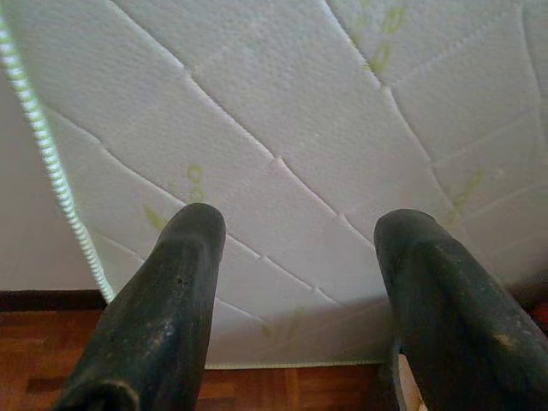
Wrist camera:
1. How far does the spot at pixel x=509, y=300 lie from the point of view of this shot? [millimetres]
61 mm.
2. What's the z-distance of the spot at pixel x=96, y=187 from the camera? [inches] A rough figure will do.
13 in.
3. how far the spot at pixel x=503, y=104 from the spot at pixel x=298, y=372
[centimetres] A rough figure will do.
61 cm.
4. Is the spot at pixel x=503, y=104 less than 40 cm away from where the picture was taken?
Yes.
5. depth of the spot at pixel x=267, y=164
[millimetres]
315 mm.
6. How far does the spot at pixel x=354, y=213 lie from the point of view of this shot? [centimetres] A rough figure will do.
37 cm.
